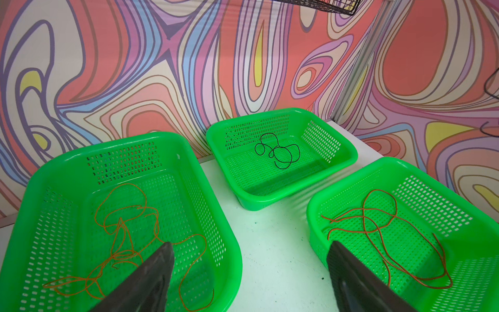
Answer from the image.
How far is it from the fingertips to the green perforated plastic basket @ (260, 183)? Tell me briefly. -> About 38.3 cm straight-line.
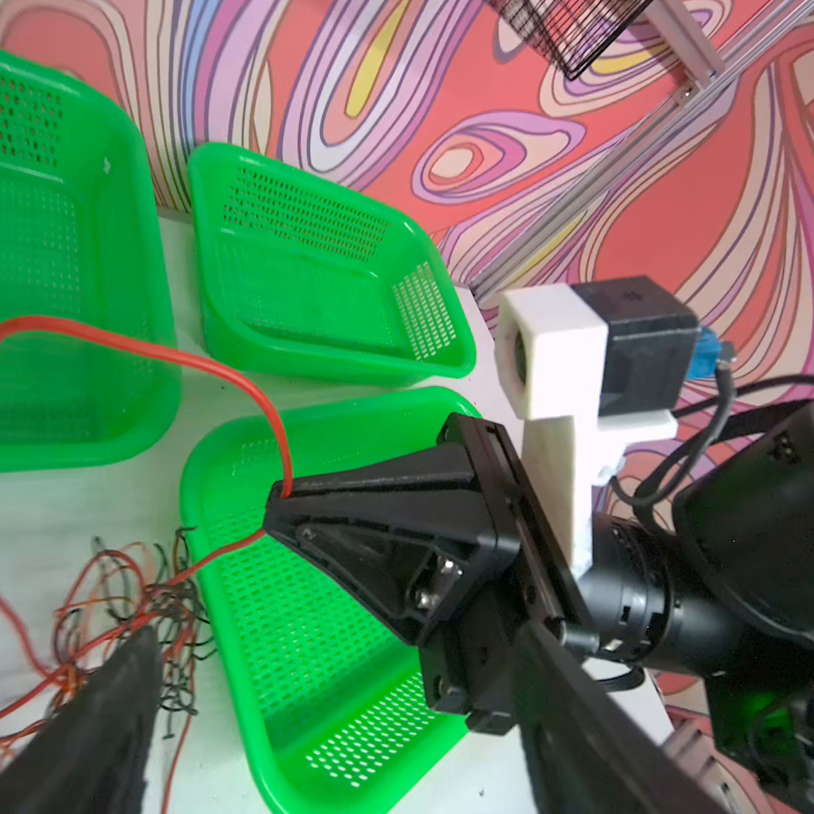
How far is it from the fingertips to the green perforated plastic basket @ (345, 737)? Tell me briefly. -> About 34.3 cm straight-line.
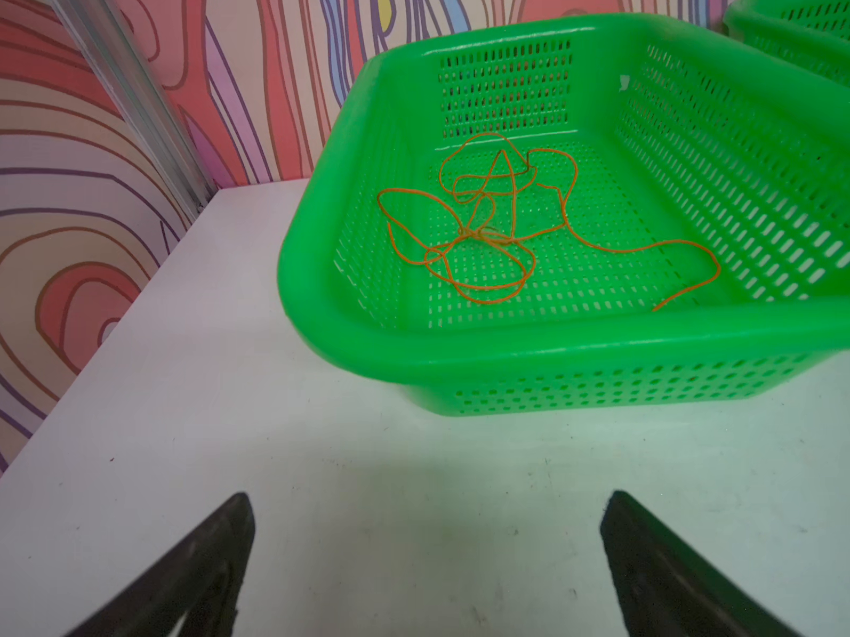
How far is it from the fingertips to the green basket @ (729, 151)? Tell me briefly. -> About 26.9 cm straight-line.
